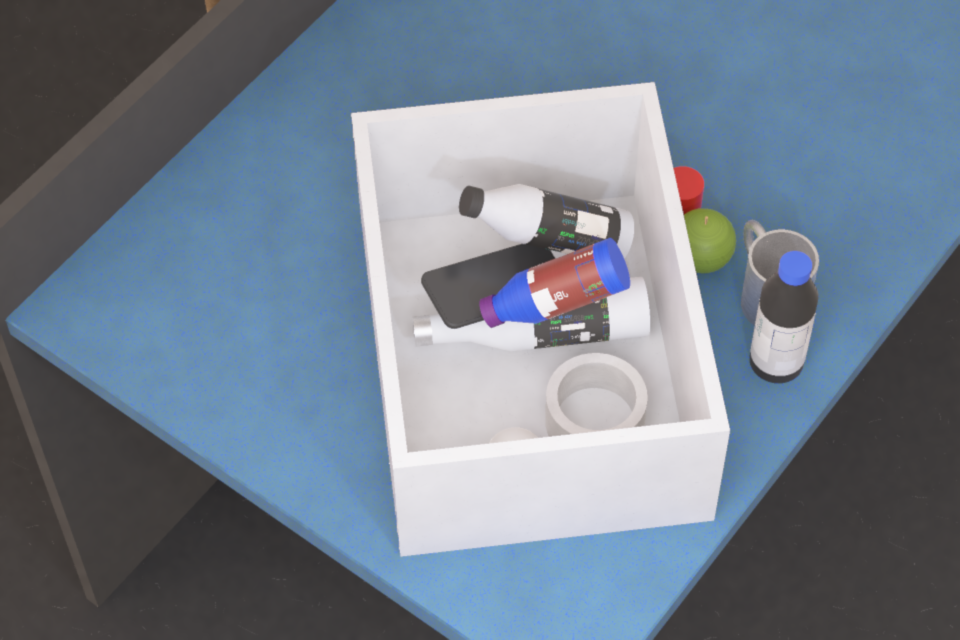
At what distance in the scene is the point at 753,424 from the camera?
2126 mm

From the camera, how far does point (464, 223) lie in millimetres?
2257

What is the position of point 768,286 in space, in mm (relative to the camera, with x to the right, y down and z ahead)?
(273, -32, 2057)

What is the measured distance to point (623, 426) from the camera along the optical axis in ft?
6.78

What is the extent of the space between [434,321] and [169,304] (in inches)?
11.03

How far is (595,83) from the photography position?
236.1cm

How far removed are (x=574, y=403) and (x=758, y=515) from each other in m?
0.74

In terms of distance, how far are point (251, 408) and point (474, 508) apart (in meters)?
0.28

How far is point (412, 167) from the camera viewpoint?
2.19 m

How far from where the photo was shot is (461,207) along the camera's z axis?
6.905 ft

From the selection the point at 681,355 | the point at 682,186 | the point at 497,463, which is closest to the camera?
the point at 497,463

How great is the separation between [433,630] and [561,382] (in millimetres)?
718

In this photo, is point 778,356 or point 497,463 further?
point 778,356

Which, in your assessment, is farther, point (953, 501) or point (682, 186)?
point (953, 501)

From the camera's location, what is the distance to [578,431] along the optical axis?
2.06 m

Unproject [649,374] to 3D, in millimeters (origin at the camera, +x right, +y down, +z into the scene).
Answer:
(168, 54, 2155)

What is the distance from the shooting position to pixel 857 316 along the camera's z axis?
7.197ft

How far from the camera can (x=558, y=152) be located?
219.6 centimetres

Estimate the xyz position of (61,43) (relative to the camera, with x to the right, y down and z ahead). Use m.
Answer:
(-0.626, -0.414, 3.250)

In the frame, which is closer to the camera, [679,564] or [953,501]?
[679,564]

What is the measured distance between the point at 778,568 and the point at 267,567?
2.136 ft

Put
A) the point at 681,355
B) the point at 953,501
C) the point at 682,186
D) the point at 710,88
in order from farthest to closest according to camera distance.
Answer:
the point at 953,501, the point at 710,88, the point at 682,186, the point at 681,355

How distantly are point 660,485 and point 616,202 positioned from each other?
1.275 feet
